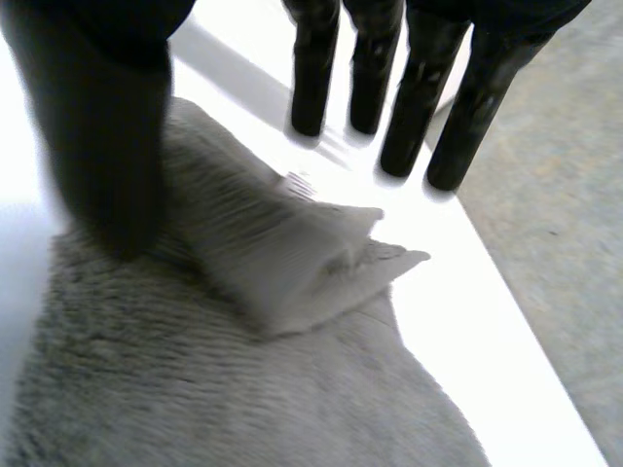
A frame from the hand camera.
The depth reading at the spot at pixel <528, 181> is 25.6 inches.
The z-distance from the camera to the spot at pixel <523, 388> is 17.7 inches.
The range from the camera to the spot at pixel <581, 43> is 25.8 inches.
